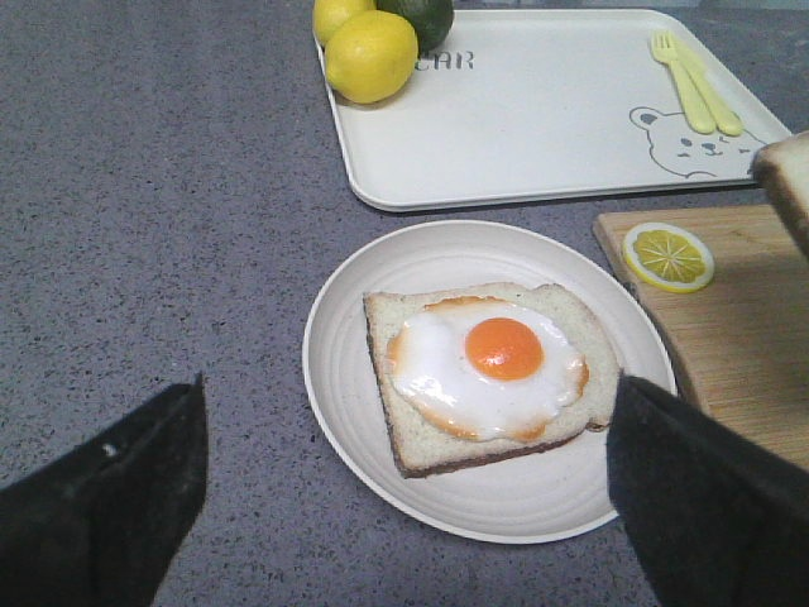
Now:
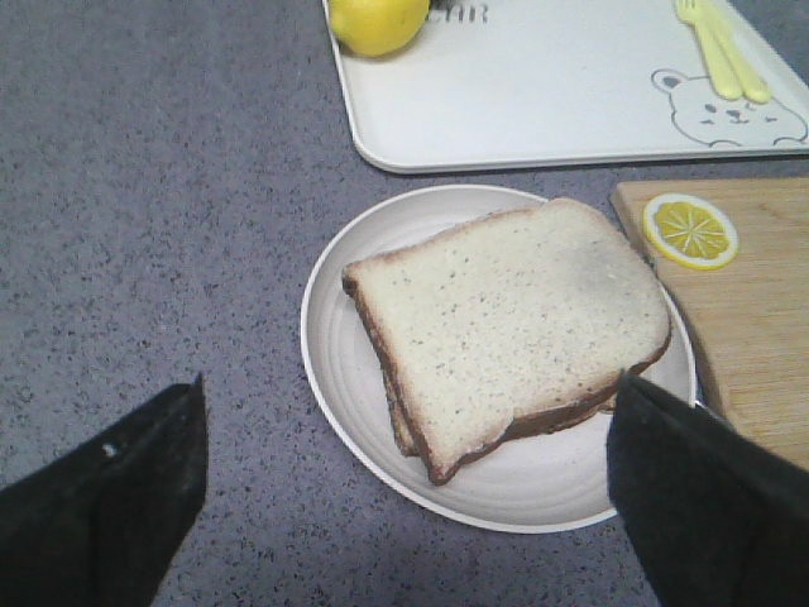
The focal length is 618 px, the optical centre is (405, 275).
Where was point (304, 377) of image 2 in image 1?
[307, 406]
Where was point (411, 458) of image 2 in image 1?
[410, 479]
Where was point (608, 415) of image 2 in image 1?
[595, 432]
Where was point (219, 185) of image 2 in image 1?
[224, 228]
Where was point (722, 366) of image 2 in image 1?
[703, 384]
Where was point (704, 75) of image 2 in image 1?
[679, 111]
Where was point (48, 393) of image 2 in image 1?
[68, 430]
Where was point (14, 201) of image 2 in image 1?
[33, 250]
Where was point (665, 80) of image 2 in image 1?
[642, 117]
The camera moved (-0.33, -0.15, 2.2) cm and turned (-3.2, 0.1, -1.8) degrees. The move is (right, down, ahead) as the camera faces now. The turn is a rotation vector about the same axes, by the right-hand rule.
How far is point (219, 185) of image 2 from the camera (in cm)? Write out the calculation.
In image 1: (224, 228)
Lens distortion: small
Corrected for the turn = (224, 228) rotated by (3.2, -0.1, 1.8) degrees = (224, 187)
Shift in x = 224 − 219 = 5 px, too small to triangulate
Estimated depth ≈ 37.9 cm
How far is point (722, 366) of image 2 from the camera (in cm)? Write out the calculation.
In image 1: (703, 384)
Lens distortion: small
Corrected for the turn = (703, 384) rotated by (3.2, -0.1, 1.8) degrees = (696, 358)
Shift in x = 696 − 722 = -26 px
Pixels from centre = 696 − 405 = 291 px
Depth = (focal length × move right − pixels from centre × move ahead) ÷ shift = (618 × (-0.33) − 291 × 2.2) ÷ (-26) = (-203.94 − 640.2) ÷ (-26) = -844.14 ÷ (-26) = 32.5 cm
